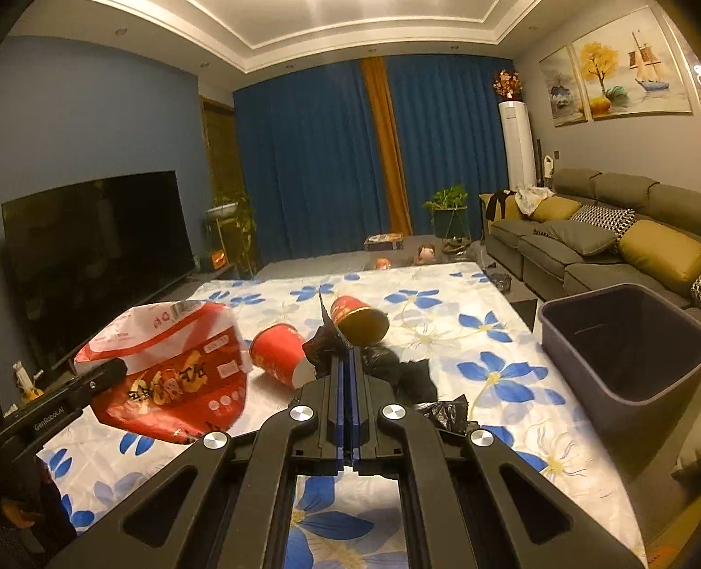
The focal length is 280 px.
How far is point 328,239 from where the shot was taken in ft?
11.409

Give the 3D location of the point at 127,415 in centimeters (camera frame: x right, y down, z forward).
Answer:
(-17.1, 10.0, 14.8)

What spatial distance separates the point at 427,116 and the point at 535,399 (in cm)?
338.7

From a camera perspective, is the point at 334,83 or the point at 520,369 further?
the point at 334,83

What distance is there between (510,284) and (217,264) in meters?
2.018

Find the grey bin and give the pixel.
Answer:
[620, 352]

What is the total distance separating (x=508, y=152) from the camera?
2.633m

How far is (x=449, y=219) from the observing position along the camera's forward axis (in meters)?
1.294

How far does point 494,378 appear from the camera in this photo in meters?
0.284

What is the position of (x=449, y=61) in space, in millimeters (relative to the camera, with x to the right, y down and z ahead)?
(1224, -2716, 2465)

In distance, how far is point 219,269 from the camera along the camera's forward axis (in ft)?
6.759

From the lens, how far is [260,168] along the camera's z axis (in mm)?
3205

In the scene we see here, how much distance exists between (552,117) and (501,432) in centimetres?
333.5

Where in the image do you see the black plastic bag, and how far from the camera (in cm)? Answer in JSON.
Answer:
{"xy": [403, 377], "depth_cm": 24.3}

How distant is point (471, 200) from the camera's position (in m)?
3.102

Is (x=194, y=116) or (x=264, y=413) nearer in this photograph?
(x=264, y=413)

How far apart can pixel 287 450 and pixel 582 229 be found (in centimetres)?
203.1

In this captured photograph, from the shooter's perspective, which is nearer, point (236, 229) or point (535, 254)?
point (535, 254)

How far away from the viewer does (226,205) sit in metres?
2.222
